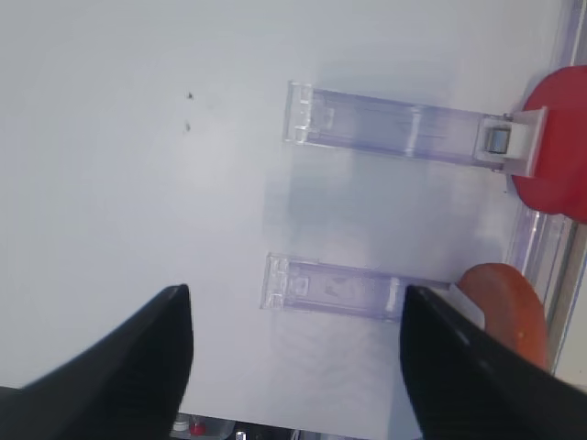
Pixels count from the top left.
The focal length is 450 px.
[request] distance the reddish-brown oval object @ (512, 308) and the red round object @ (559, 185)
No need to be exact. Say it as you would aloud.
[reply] seven centimetres
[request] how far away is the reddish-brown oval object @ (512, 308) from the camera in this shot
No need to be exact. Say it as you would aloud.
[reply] twenty-three centimetres
